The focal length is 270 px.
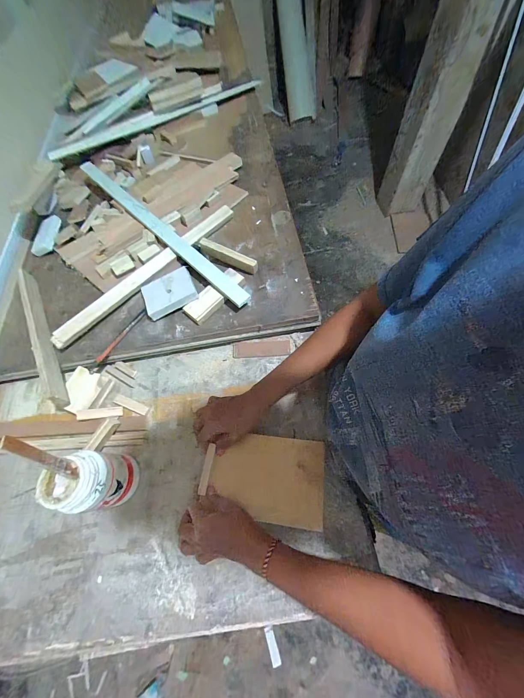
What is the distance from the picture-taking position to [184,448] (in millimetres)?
480

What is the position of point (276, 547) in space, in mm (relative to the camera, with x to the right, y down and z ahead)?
(18, 237, 317)

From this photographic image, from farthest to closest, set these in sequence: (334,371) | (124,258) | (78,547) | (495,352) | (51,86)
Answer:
(51,86), (124,258), (78,547), (334,371), (495,352)

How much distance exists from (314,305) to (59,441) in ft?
1.766

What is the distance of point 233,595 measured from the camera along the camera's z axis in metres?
0.386

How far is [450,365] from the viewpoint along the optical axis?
0.681 ft

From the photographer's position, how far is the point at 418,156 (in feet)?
5.103

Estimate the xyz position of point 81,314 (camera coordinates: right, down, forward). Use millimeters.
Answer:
(-351, -67, 518)

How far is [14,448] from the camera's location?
281mm

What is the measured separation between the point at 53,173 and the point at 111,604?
1.051 metres

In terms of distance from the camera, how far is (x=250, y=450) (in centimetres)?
42.2

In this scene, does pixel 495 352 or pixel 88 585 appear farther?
pixel 88 585

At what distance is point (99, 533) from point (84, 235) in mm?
626

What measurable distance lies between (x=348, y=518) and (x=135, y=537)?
1.113 ft

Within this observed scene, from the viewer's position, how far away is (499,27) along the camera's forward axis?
45.34 inches

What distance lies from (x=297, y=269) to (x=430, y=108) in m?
1.530

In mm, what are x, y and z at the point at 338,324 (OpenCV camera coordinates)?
(107, -35, 373)

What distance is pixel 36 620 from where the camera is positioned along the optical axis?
388mm

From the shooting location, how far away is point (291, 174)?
2323 millimetres

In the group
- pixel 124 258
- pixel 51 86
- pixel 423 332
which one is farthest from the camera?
pixel 51 86

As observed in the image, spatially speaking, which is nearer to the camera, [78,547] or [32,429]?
[78,547]

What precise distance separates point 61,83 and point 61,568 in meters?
1.402

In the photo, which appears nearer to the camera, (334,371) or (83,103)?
(334,371)
